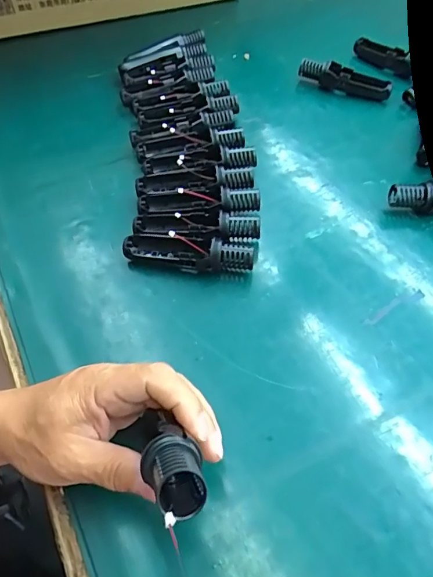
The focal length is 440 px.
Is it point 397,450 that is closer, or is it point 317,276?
point 397,450

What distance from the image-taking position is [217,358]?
1.199 ft

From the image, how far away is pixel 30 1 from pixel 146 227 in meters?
0.464

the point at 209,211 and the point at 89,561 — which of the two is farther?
the point at 209,211

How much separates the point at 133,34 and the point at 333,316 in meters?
0.588

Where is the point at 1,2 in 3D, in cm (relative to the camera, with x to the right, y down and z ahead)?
(-30.9, -41.1, 63.4)

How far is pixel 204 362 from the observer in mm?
363

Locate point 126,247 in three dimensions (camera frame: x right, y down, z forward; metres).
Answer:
(-0.084, -0.039, 0.415)

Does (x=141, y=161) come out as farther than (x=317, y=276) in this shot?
Yes

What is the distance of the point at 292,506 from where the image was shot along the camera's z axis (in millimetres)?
301

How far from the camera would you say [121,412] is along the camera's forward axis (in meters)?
0.274

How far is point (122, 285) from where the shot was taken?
16.14 inches

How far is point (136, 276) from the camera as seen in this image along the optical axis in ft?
1.365

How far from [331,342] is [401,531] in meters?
0.143

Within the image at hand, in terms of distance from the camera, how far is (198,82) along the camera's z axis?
549mm

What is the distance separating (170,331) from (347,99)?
40.8cm

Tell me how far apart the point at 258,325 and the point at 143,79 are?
0.389m

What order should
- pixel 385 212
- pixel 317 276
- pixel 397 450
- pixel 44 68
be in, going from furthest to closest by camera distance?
1. pixel 44 68
2. pixel 385 212
3. pixel 317 276
4. pixel 397 450

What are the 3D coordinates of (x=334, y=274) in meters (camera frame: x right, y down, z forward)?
(0.112, -0.013, 0.417)

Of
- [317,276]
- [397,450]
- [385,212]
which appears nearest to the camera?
[397,450]

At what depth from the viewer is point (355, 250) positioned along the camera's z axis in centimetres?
42.8

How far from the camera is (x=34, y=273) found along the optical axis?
420 millimetres

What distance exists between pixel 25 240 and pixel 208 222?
0.616 ft
